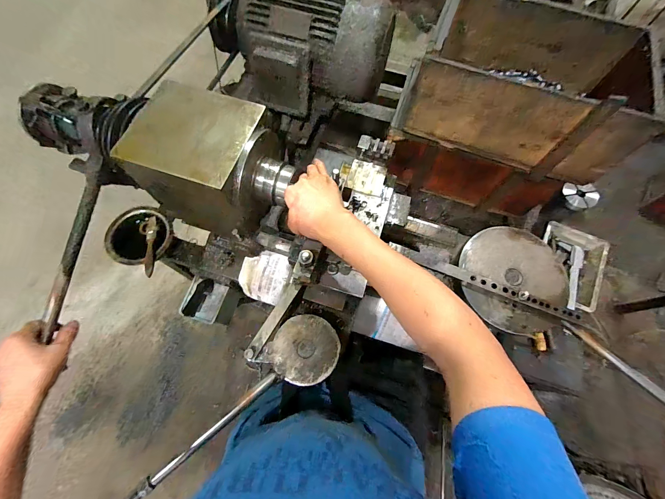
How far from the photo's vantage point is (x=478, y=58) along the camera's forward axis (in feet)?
2.10

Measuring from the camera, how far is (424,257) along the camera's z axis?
0.52m

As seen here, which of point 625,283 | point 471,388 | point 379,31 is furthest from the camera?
point 625,283

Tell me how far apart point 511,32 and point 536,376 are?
0.69 m

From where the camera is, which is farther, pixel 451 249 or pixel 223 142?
pixel 451 249

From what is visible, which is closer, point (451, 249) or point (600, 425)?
point (451, 249)

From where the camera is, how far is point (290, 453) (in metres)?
0.33

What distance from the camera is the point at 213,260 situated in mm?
688

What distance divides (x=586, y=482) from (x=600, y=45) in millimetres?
861

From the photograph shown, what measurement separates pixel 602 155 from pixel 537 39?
0.926 ft

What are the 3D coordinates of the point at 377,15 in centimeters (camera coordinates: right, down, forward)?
(8.3, -42.9, 54.9)

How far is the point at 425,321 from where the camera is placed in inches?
12.24

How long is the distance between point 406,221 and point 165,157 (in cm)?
41.2

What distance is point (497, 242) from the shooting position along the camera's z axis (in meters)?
0.54

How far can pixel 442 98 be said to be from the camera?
1.644 feet

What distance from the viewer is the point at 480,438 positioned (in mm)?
231

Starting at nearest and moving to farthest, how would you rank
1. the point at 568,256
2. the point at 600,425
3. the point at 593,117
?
the point at 593,117 < the point at 568,256 < the point at 600,425

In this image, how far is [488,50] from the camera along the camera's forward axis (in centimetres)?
62.2

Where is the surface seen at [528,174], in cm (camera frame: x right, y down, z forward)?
(37.6, -14.2, 57.3)

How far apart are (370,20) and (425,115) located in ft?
0.66

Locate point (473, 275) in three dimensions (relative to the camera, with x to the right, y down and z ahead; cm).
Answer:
(23.9, 4.5, 50.9)

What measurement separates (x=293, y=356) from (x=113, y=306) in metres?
1.31

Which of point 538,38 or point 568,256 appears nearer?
point 538,38
